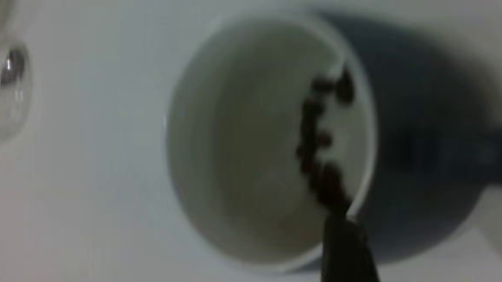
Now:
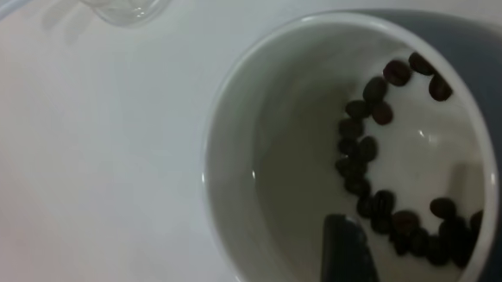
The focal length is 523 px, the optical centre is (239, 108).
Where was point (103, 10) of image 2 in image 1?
out of view
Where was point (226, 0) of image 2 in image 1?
[53, 102]
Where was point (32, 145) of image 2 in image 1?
out of view
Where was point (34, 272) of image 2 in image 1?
out of view
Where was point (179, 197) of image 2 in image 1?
[49, 248]
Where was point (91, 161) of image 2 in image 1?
out of view
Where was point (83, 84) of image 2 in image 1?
out of view
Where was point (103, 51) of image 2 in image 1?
out of view
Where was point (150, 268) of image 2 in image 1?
out of view
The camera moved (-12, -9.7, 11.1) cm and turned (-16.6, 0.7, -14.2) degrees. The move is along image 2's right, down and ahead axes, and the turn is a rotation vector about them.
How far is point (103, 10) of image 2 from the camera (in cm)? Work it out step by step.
In image 1: out of view, so can't triangulate
Depth ≈ 32.9 cm
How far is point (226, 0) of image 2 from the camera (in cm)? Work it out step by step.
In image 1: (53, 102)
Lens distortion: small
With the camera's turn undone = (53, 102) rotated by (16.6, -0.7, 14.2) degrees = (61, -104)
Shift in x = 61 - 226 = -165 px
Pixels from centre = 61 - 239 = -178 px
Depth = (focal length * move right - pixels from centre * move ahead) / shift = (523 * (-12) - (-178) * 11.1) / (-165) = (-6276 - (-1975.8)) / (-165) = -4300.2 / (-165) = 26.1 cm
